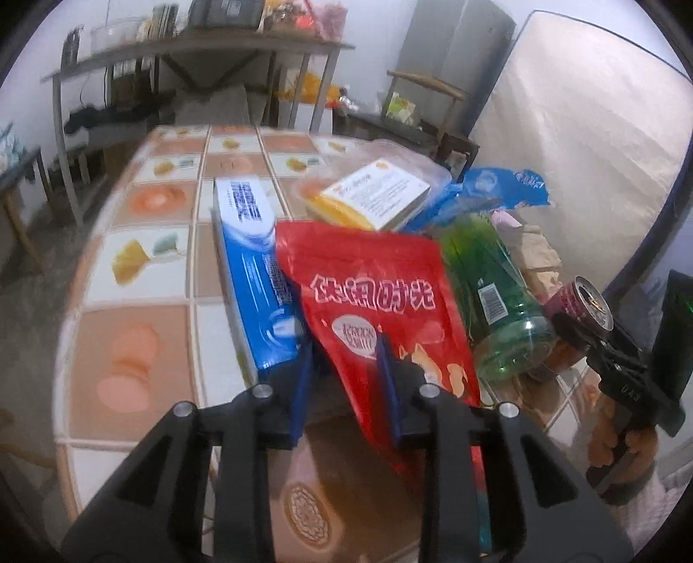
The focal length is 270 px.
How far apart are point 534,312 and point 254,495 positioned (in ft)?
0.610

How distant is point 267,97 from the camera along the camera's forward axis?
46.24 inches

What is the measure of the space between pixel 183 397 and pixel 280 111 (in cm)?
175.2

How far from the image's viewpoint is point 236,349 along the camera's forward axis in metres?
0.157

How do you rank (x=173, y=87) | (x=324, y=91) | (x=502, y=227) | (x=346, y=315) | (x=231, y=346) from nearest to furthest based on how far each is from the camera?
(x=346, y=315), (x=231, y=346), (x=502, y=227), (x=324, y=91), (x=173, y=87)

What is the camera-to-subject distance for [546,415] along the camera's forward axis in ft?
0.553

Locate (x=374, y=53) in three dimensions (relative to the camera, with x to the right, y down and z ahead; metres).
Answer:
(0.214, -1.845, 1.605)

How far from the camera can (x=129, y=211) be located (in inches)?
8.28

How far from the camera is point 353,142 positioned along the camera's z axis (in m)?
0.522

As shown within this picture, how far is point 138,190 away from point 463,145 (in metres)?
1.586

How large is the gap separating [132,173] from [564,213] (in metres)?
1.761

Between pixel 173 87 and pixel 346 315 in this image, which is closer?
pixel 346 315

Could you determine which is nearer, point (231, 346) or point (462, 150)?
point (231, 346)

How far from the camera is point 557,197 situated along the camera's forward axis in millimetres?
1133

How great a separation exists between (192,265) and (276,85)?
70.78 inches

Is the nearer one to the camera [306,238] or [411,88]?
[306,238]

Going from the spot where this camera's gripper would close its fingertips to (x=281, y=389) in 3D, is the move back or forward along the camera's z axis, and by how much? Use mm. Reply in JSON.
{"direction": "back", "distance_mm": 50}

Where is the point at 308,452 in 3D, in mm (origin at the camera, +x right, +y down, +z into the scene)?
(-22, 96, 124)

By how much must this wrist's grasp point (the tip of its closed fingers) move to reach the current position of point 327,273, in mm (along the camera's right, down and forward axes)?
(-10, -37, 2)

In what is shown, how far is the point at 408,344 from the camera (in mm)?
128

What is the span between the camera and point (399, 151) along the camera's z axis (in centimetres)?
56.8

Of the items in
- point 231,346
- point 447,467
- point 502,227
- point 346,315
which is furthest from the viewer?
point 502,227

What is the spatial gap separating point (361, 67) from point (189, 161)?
2.106m

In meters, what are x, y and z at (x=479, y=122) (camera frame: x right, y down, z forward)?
(0.974, -1.154, 1.552)

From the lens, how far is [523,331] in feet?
0.484

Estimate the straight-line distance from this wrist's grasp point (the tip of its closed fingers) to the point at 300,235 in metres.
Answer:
0.063

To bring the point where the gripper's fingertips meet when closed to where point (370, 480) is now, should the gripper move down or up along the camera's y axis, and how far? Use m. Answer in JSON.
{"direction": "down", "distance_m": 0.078}
